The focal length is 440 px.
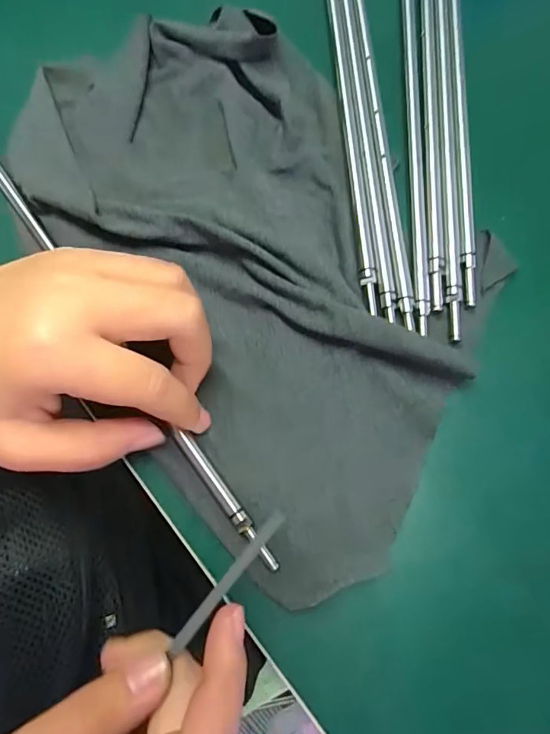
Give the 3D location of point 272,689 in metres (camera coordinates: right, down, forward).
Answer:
(-0.003, 0.486, 0.694)

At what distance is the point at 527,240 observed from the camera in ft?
1.69

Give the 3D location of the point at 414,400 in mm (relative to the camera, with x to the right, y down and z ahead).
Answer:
(63, 15, 201)

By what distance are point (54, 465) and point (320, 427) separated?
11.0 centimetres

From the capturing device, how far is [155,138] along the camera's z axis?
0.792 ft

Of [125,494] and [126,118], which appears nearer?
[126,118]

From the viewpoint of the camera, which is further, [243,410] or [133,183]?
[133,183]

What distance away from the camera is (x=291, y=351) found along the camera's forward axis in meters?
0.21

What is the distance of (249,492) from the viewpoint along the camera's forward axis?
0.639 feet

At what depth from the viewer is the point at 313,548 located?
0.614 ft

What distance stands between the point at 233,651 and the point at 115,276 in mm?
137

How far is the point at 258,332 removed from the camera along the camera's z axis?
0.688ft

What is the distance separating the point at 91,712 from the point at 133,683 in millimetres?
15

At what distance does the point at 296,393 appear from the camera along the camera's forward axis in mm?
203

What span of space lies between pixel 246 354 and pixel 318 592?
0.339 ft

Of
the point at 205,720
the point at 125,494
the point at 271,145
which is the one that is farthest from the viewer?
the point at 125,494

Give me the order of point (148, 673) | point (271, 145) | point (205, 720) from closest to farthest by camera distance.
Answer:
point (205, 720)
point (148, 673)
point (271, 145)

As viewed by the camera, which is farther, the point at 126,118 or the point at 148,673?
the point at 126,118

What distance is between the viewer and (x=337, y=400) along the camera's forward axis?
0.20 meters

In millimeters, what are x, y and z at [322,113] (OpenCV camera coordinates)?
(27, -145, 247)

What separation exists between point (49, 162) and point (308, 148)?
13.3 centimetres

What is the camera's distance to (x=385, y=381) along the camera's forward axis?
0.21m

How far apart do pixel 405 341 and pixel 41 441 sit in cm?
15.2
